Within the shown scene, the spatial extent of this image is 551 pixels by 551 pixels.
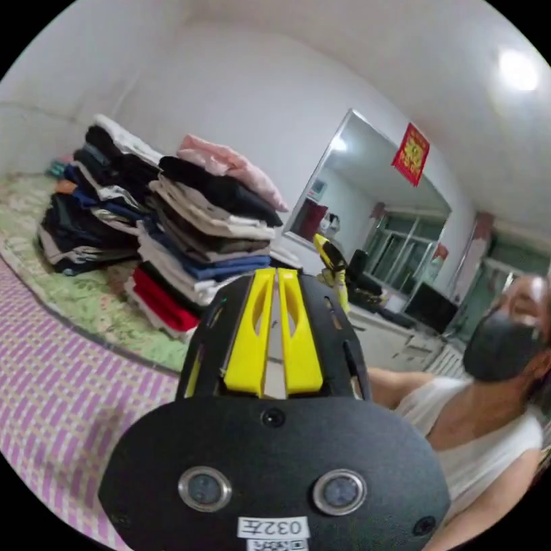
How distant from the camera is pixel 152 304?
0.350 m

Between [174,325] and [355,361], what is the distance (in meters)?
0.366

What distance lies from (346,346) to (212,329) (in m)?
0.059

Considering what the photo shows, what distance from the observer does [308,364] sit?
0.224 ft

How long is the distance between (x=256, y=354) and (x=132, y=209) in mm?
485

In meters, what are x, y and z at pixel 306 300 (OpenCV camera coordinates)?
(0.016, 0.013, 0.096)

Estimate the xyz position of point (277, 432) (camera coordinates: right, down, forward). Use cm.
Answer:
(0.0, 4.4, 4.3)

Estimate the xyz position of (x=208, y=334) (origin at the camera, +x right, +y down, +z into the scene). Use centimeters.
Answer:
(-3.0, 2.6, 7.9)

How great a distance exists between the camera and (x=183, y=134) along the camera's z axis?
103.2cm

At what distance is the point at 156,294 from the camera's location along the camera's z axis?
35.0 cm

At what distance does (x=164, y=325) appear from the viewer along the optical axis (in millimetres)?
351

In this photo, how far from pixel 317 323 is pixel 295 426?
0.047m

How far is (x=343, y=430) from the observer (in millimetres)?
42

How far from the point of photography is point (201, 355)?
0.071 meters

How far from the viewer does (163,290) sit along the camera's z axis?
35.4 centimetres

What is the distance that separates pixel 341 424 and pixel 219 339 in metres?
0.056

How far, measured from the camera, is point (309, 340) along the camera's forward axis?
0.252 ft

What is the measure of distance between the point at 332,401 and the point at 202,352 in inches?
2.08
